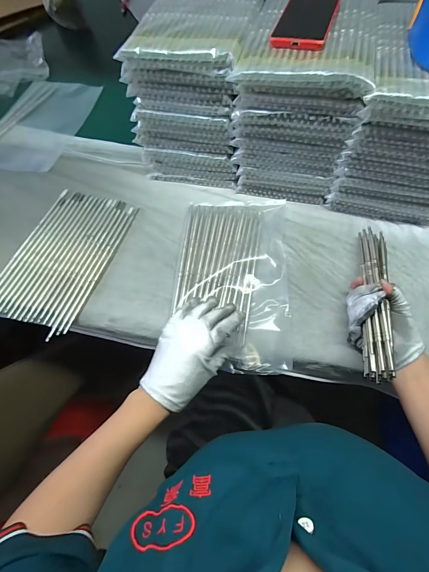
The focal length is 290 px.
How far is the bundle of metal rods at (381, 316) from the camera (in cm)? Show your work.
Endpoints: (369, 227), (380, 384)
Real size ≈ 22.7 cm
Size in pixels = √((380 − 369)² + (384 − 227)²) = 157 px
Depth = focal length × real size / size in pixels = 290 × 22.7 / 157 = 41.9 cm
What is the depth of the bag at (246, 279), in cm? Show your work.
Endpoints: (231, 202), (232, 372)
Real size ≈ 28.2 cm
Size in pixels = √((232 − 231)² + (372 − 202)²) = 170 px
Depth = focal length × real size / size in pixels = 290 × 28.2 / 170 = 48.1 cm
